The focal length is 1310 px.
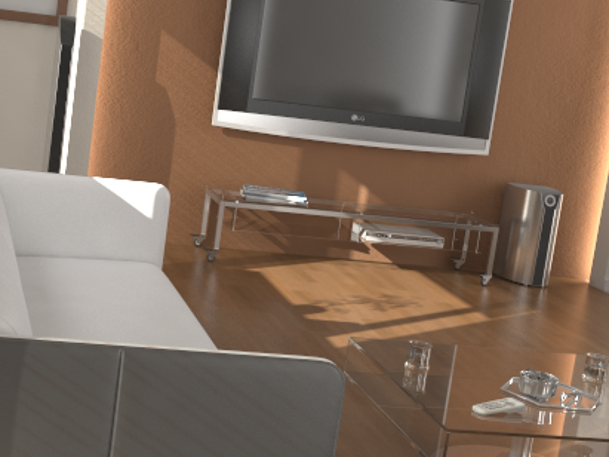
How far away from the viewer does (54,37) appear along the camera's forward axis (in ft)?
21.6

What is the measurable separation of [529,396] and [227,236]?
3.51 meters

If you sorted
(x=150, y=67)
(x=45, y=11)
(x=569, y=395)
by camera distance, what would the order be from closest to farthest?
(x=569, y=395)
(x=45, y=11)
(x=150, y=67)

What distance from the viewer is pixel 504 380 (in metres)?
4.13

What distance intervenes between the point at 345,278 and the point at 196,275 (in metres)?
0.88

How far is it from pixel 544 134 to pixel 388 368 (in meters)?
3.87

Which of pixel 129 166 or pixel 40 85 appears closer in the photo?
pixel 40 85

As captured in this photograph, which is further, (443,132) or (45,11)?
(443,132)

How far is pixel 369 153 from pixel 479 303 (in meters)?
1.14

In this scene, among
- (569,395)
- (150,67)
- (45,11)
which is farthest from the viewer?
(150,67)

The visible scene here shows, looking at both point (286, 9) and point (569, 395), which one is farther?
point (286, 9)

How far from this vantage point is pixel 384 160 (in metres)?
7.42

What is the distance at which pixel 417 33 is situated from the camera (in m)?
7.23

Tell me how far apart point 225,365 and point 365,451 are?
169cm

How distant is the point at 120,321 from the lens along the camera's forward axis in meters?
3.84

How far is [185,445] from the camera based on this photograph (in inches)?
102

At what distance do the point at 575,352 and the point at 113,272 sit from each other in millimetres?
2434

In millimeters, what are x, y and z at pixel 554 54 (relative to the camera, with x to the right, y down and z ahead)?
(1413, -988, 7560)

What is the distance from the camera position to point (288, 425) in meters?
2.65

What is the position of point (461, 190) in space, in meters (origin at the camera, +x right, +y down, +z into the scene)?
(0.89, -0.22, 7.57)

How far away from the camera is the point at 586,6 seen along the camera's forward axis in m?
7.55

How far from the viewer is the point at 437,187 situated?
7533mm

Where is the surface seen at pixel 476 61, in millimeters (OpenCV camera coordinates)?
(946, -923, 7347)
